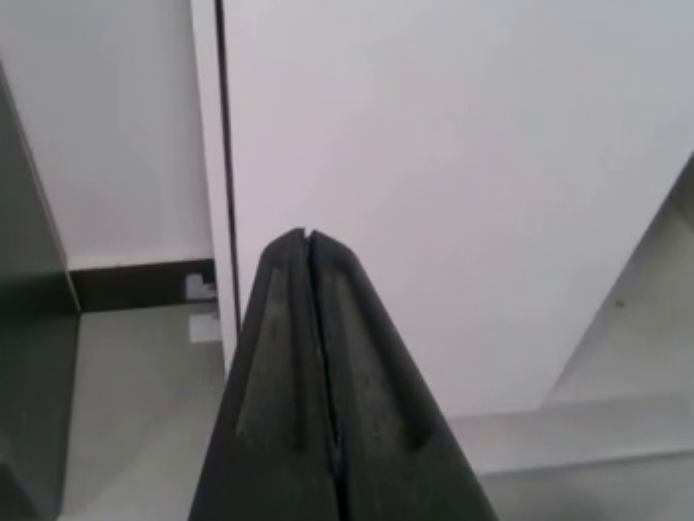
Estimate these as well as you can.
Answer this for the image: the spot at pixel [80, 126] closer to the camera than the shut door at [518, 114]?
no
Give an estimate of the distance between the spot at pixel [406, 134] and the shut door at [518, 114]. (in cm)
Somewhere around 4.8 cm.
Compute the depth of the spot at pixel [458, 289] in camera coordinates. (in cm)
38.2 cm, roughly.
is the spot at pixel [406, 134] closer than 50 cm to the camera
yes
